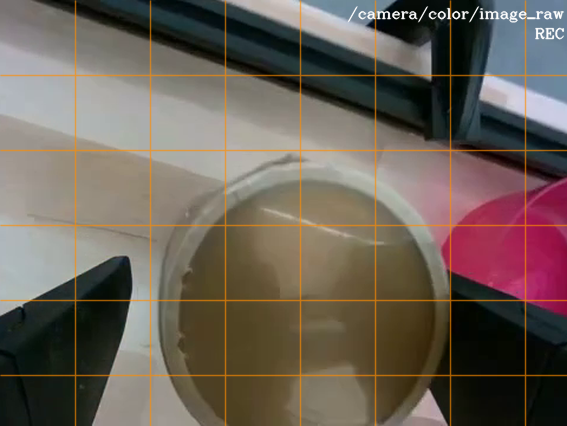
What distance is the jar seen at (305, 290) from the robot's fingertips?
That's about 0.036 m.
